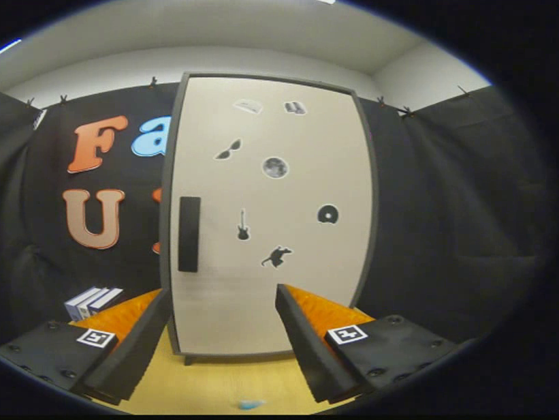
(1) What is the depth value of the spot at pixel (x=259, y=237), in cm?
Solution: Roughly 38.2 cm.
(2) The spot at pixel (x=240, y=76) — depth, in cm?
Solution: 39.3 cm from the camera.
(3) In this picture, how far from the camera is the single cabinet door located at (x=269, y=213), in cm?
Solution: Approximately 38.8 cm.
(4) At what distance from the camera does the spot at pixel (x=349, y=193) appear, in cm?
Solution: The spot at pixel (x=349, y=193) sits about 43.7 cm away.
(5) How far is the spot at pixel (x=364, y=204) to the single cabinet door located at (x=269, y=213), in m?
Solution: Somewhere around 0.207 m.
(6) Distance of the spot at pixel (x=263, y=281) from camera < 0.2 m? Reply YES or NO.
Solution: NO.
